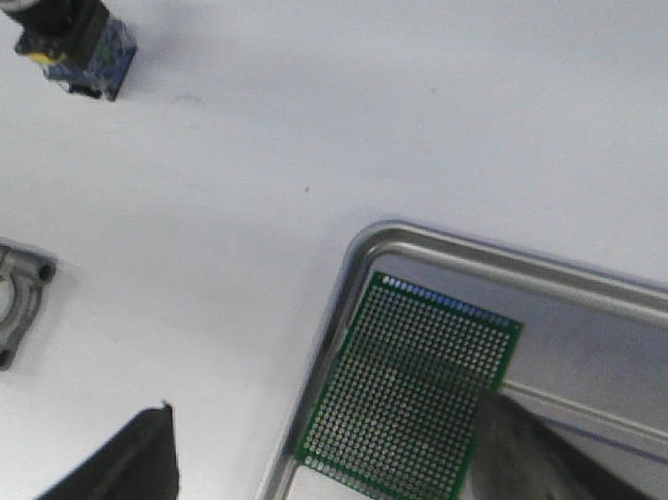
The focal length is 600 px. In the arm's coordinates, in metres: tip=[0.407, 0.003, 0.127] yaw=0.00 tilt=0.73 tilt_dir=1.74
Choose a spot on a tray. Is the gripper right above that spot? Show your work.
Tray: at (609, 363)
Going straight down, the gripper lands at: (373, 475)
Offset right in the image ≈ 0.086 m
Offset up in the image ≈ 0.036 m
Image right, in the arm's axes = (cos(yaw), sin(yaw)) = (cos(0.00), sin(0.00)) = (1.000, 0.000)
Image up, in the arm's axes = (-sin(yaw), cos(yaw)) = (0.000, 1.000)
Move = offset right · image right + offset up · image up = 0.086 · (1.000, 0.000) + 0.036 · (0.000, 1.000) = (0.086, 0.036) m
Goal = tip + move = (0.407, 0.003) + (0.086, 0.036) = (0.493, 0.039) m
Distance to move = √(0.086² + 0.036²) = 0.093 m
Lined up (within 0.02 m)? 0.093 ≥ 0.02, so no
